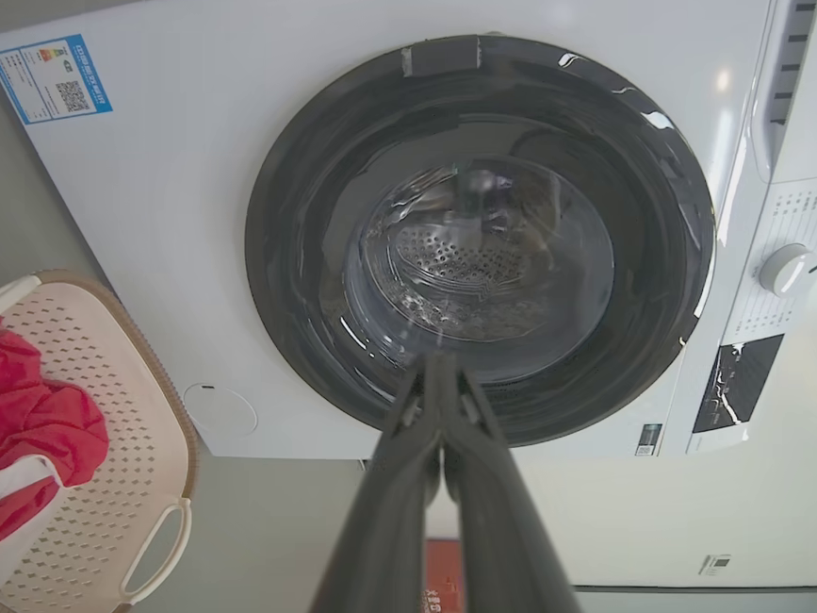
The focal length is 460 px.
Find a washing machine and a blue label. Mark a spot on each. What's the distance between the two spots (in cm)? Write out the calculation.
Washing machine: pixel (154, 255), depth: about 55.4 cm
Blue label: pixel (50, 79), depth: about 44.9 cm
Offset across the image: about 16.9 cm
Depth offset = 55.4 - 44.9 = 10.5 cm
Distance = sqrt(offset across the image^2 + depth offset^2) = sqrt(16.9^2 + 10.5^2) = 19.9 cm
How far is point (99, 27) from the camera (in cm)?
42.2
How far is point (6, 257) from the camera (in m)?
0.47
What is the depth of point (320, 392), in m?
0.63
